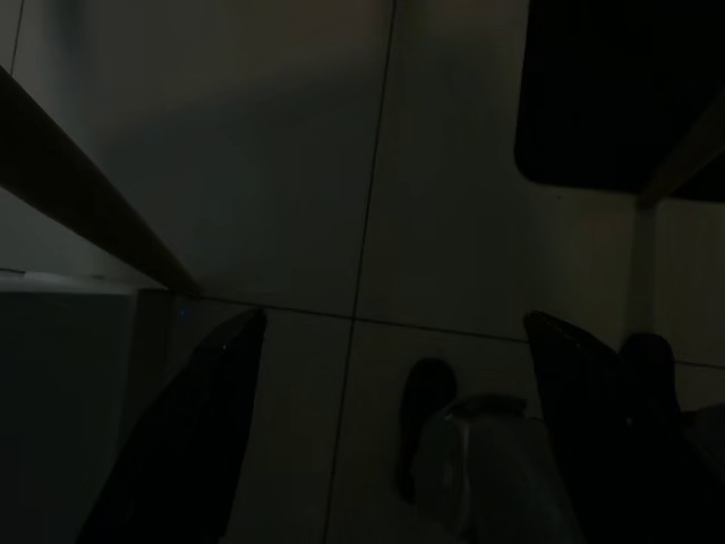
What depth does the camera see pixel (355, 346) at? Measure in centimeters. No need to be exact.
62 cm
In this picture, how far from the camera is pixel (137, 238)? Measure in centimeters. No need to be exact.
39 cm
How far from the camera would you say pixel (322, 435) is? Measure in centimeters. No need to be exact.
61 cm
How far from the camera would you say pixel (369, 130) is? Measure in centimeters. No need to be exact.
64 cm
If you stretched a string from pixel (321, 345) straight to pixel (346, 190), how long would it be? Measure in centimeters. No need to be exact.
22 cm
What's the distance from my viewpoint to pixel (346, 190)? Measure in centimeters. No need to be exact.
63 cm
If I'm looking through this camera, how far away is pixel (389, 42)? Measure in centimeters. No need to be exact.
64 cm
